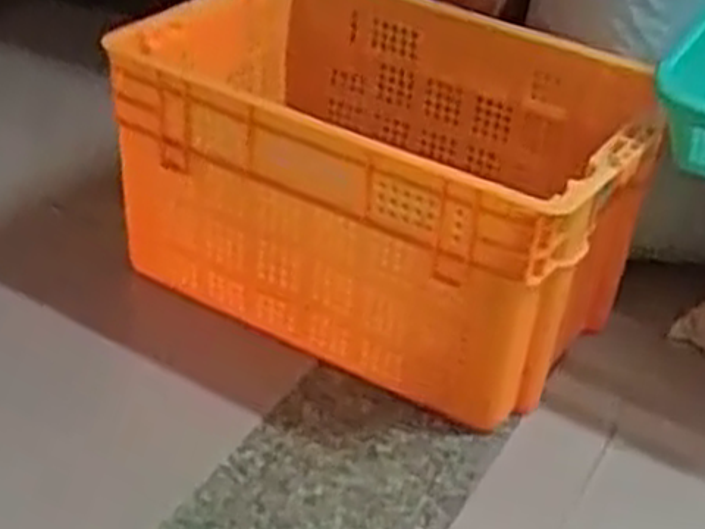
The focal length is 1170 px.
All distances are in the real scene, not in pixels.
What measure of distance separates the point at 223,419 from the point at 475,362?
30.7 cm

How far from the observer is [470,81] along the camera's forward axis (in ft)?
5.110

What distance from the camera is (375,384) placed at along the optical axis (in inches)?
54.40

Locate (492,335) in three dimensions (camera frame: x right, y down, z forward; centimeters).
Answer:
(15.2, 7.8, 126.8)

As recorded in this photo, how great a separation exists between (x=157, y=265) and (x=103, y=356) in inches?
5.22

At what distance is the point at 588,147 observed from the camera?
149.5 cm

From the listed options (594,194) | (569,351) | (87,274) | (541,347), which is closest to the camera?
(594,194)

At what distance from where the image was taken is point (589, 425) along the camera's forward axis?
55.37 inches

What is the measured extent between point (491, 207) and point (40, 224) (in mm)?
785

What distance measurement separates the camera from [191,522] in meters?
1.173

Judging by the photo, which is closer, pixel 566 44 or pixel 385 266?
pixel 385 266

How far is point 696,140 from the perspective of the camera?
1288mm

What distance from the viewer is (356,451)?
1277mm

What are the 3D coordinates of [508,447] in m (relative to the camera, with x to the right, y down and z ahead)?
(0.186, 0.218, 1.384)

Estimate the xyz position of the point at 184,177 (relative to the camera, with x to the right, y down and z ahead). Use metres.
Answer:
(-0.191, -0.098, 1.339)

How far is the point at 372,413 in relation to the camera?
1.388 metres

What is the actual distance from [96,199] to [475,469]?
703 millimetres

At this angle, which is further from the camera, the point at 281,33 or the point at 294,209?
the point at 281,33

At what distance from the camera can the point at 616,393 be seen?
1426 mm

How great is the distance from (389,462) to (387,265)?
0.217 m

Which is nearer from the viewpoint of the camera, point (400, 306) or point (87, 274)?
point (400, 306)

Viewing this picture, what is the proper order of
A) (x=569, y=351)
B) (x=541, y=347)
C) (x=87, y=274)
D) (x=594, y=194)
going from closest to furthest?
1. (x=594, y=194)
2. (x=541, y=347)
3. (x=569, y=351)
4. (x=87, y=274)

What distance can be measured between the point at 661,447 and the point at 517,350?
0.841ft
